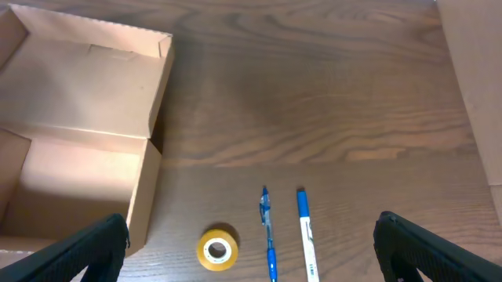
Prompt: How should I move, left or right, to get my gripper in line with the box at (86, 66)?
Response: left

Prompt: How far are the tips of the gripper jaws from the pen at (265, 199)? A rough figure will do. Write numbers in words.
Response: thirty-one centimetres

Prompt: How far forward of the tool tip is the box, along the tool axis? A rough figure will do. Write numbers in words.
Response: twenty-seven centimetres

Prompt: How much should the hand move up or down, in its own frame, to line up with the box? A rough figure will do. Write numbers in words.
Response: up two centimetres

